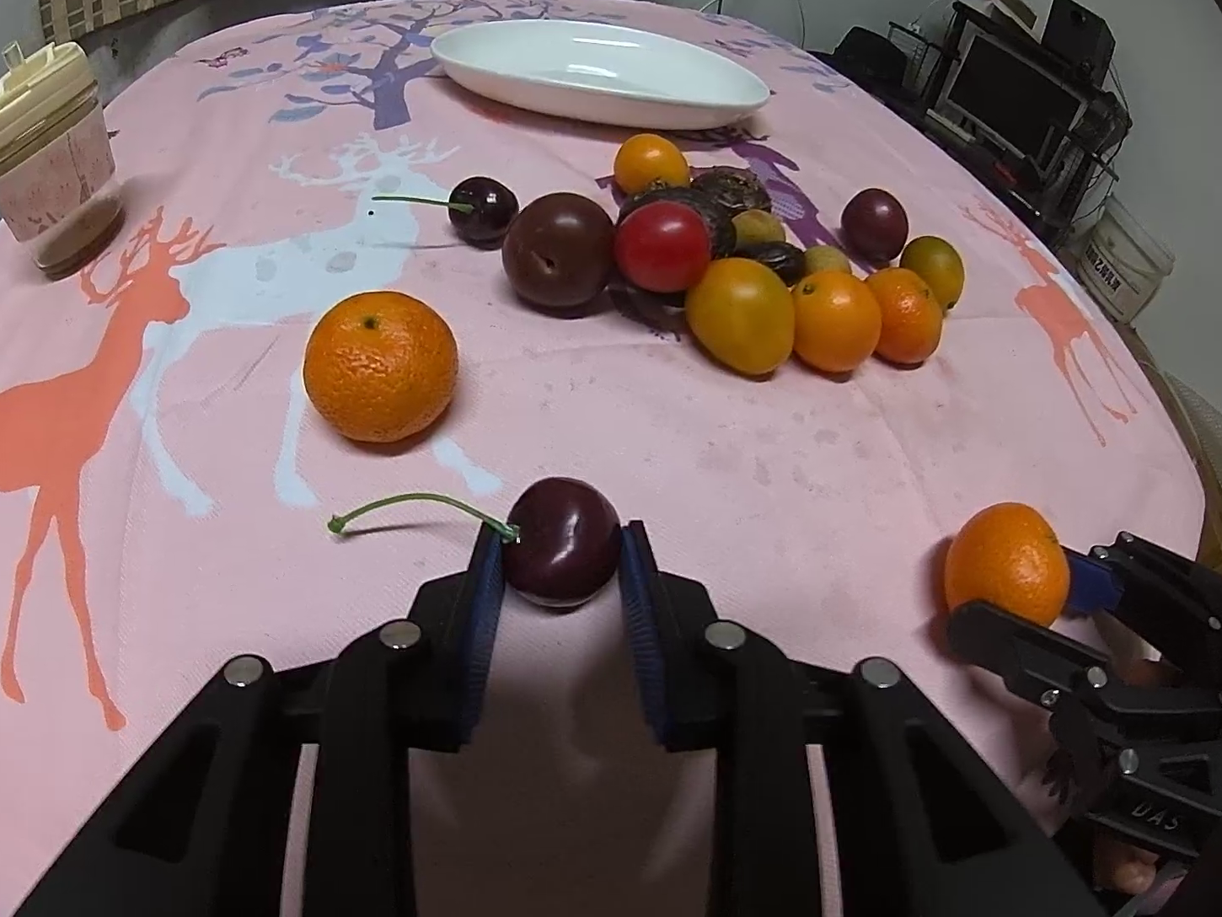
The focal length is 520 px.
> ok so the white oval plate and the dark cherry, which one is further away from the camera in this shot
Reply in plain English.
I'd go with the white oval plate.
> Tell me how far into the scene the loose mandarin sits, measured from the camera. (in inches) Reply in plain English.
It's roughly 5.0 inches from the lens.
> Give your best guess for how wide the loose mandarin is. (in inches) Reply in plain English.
My estimate is 1.7 inches.
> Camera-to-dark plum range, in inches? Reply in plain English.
6.4 inches, roughly.
